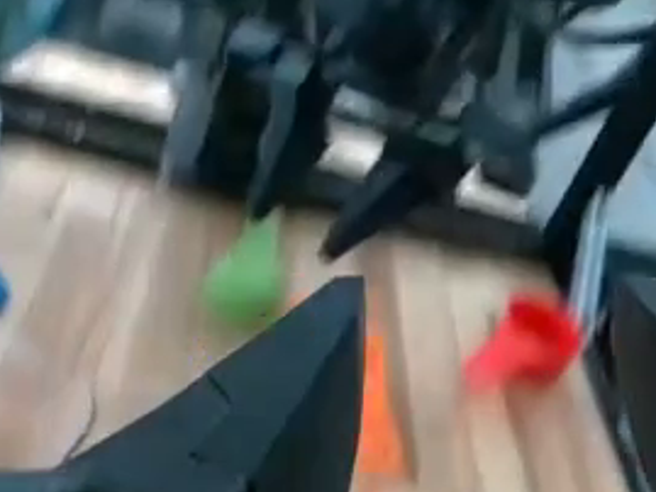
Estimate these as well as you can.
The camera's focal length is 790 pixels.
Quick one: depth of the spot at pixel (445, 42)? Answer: ~39.2 cm
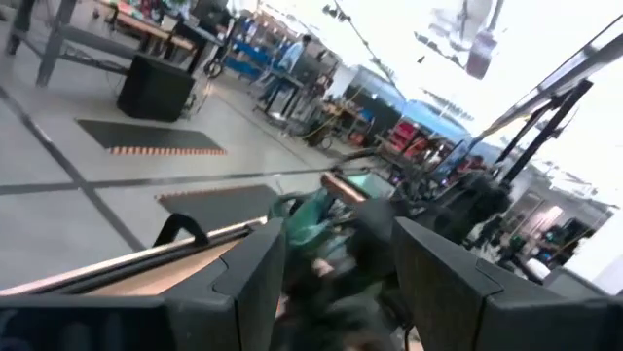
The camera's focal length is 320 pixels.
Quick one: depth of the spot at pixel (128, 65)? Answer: ~330.3 cm
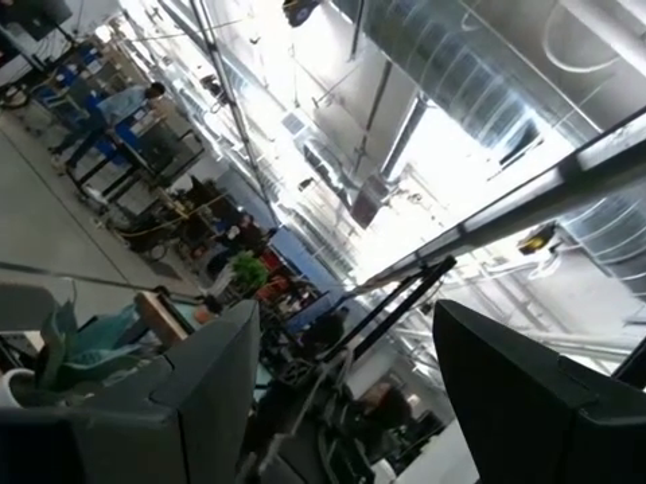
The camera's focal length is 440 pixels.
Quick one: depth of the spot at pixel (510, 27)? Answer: ~214.9 cm
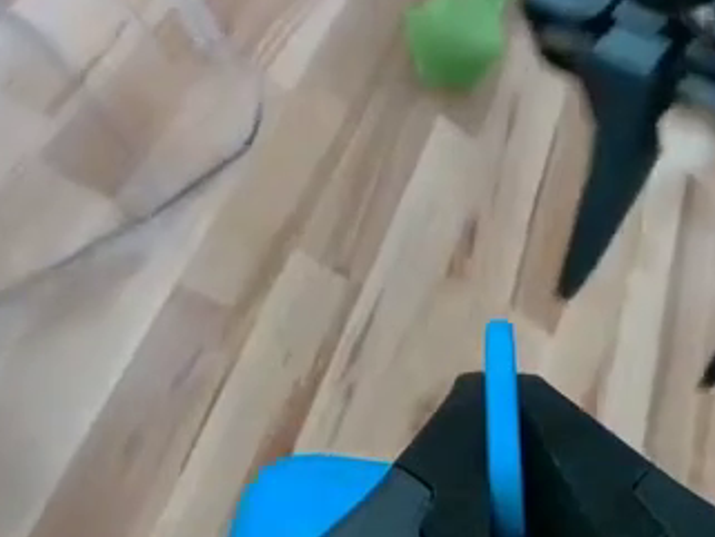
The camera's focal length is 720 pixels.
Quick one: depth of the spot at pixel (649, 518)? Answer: ~6.1 cm
